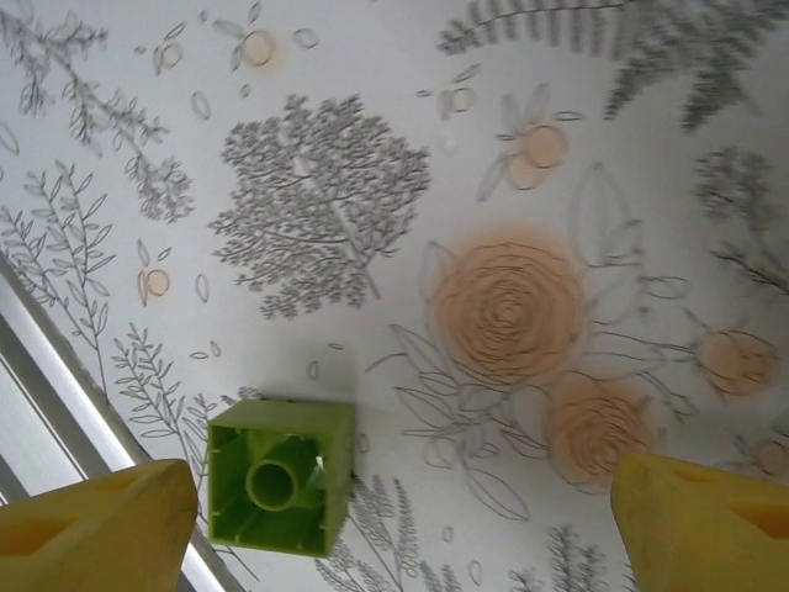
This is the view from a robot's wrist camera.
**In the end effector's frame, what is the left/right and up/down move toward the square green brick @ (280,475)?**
3.2 centimeters left; 2.4 centimeters down

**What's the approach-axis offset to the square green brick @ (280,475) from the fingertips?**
2.5 centimeters

